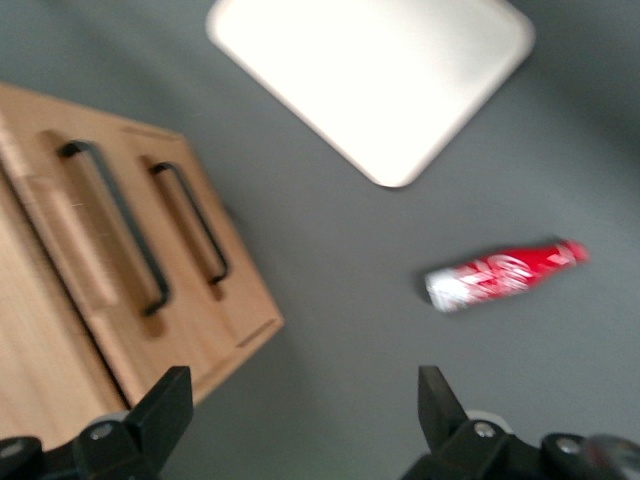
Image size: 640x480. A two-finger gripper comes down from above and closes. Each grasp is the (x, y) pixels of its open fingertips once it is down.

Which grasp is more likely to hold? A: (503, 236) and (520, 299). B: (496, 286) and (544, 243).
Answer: A

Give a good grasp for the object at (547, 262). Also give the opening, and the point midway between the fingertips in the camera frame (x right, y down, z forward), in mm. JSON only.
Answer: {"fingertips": [[494, 246], [510, 294]], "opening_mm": 69, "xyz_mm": [239, 40, 515]}

